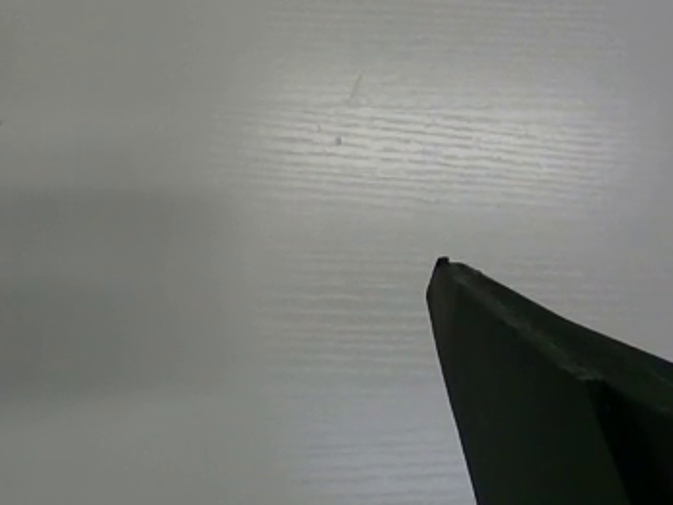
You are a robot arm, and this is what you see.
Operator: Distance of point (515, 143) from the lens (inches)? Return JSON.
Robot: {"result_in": 11.4}
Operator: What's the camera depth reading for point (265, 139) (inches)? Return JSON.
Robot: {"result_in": 10.4}
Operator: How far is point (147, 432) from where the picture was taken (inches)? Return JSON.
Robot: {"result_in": 10.6}
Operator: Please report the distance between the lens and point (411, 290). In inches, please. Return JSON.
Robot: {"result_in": 11.3}
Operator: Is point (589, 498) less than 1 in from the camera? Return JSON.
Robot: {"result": false}
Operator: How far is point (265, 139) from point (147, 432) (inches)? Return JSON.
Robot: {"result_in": 4.4}
